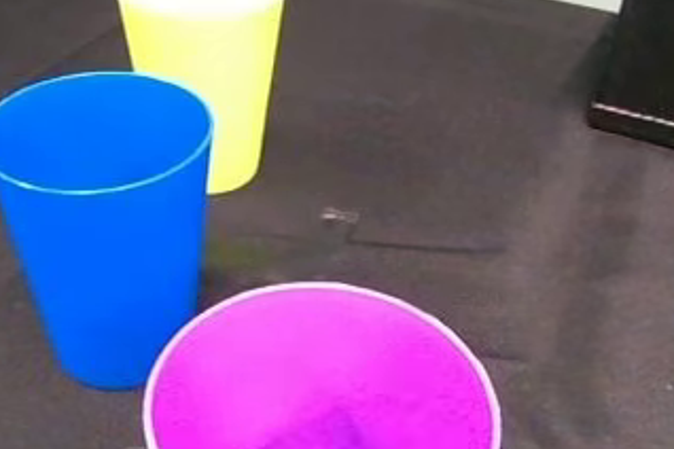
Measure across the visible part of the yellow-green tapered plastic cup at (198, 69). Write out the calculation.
True size: about 5.2 cm
Endpoints: (131, 59), (269, 80)
Apparent size = sqrt((269 - 131)^2 + (80 - 59)^2) = 140 px
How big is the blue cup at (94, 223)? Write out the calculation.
True size: about 9.5 cm
Endpoints: (94, 73), (94, 386)
Apparent size = 386 - 73 = 313 px
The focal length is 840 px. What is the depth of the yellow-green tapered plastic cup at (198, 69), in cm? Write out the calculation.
Distance = focal length * true size / apparent size = 840 * 5.2 / 140 = 31.2 cm
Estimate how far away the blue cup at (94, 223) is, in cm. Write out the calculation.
Distance = focal length * true size / apparent size = 840 * 9.5 / 313 = 25.5 cm
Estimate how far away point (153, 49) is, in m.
0.30
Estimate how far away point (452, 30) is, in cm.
47.8
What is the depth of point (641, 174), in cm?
36.1
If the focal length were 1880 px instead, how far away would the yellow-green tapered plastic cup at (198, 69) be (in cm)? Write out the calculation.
Distance = focal length * true size / apparent size = 1880 * 5.2 / 140 = 69.8 cm
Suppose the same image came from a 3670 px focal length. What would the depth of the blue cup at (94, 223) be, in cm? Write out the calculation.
Distance = focal length * true size / apparent size = 3670 * 9.5 / 313 = 111.4 cm
